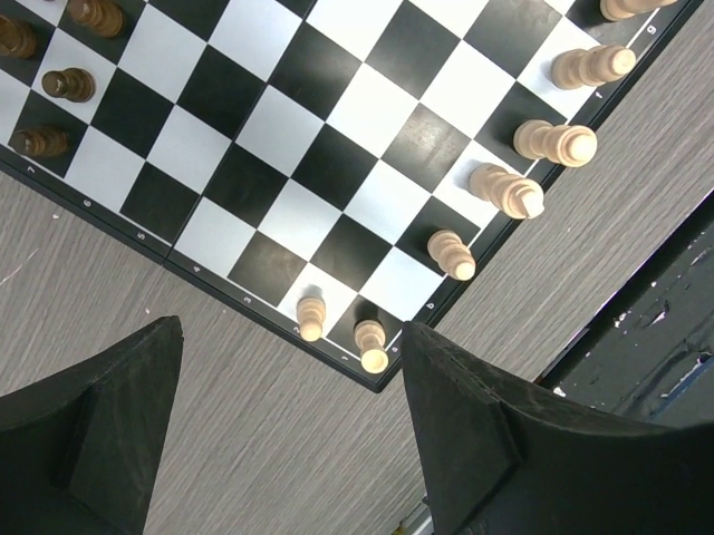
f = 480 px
How big is the gap between the gripper tips and the pale pawn at 591,67 (cm)?
16 centimeters.
How big is the gap between the gripper tips and the board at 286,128 (cm)?
12 centimeters.
